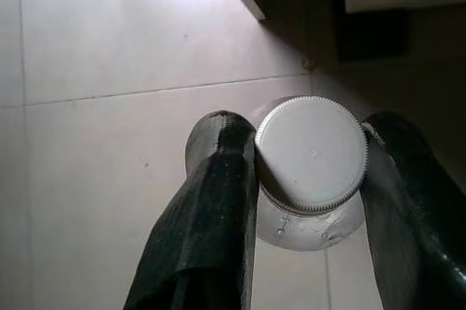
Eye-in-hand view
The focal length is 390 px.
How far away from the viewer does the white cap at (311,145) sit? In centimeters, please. 9.1
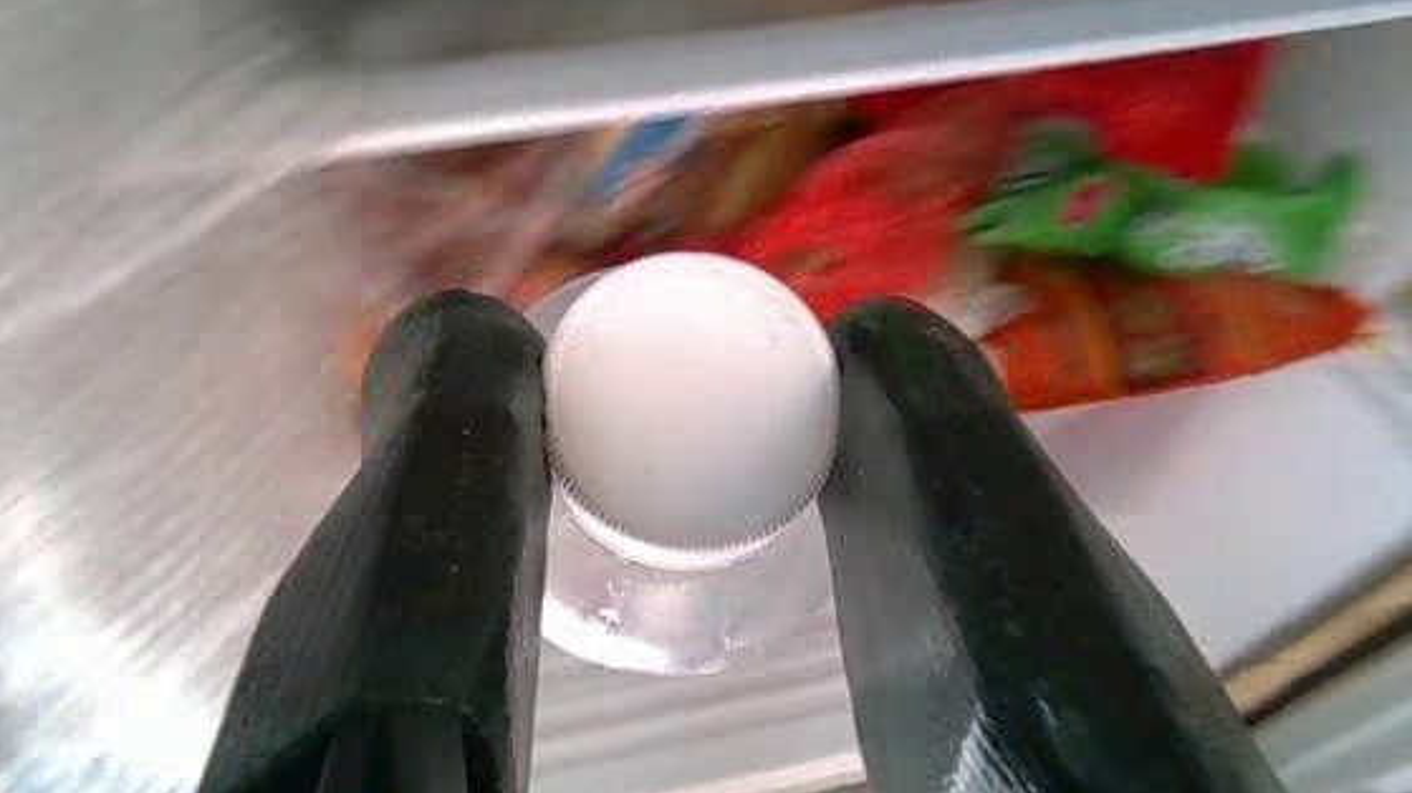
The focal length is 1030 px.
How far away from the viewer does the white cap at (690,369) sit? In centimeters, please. 9.4
